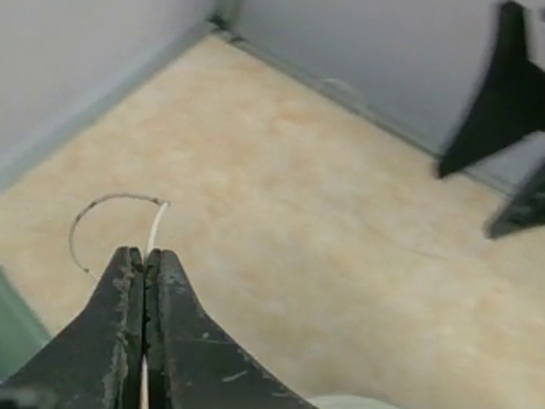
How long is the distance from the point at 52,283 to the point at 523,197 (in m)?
0.427

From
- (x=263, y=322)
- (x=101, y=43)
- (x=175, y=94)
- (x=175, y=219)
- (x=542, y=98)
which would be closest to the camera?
(x=542, y=98)

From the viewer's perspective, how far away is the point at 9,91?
0.721 m

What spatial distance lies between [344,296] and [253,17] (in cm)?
44.7

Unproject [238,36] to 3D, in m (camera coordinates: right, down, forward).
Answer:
(-0.050, -0.235, 1.034)

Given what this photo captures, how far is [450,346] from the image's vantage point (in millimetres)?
743

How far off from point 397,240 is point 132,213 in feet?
0.920

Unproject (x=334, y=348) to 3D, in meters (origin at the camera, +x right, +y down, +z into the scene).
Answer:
(0.054, 0.133, 0.712)

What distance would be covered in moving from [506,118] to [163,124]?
43.8 centimetres

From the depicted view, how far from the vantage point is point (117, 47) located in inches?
33.68

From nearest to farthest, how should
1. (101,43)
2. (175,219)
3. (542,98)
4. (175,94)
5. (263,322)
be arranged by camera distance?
(542,98), (263,322), (175,219), (101,43), (175,94)

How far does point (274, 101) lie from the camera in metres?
0.914

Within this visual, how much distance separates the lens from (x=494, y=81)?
505mm

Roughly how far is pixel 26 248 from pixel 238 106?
0.320 meters

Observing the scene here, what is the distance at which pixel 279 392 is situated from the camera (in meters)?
0.087

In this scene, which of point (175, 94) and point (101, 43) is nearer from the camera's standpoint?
point (101, 43)

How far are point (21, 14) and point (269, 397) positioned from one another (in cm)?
66.5

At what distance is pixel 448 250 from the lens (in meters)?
0.818

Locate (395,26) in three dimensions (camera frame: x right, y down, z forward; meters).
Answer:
(0.144, -0.215, 0.917)

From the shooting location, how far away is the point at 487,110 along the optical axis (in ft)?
1.685

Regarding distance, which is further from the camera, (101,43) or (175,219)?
(101,43)

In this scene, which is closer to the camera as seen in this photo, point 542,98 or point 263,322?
point 542,98

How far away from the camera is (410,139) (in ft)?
3.038
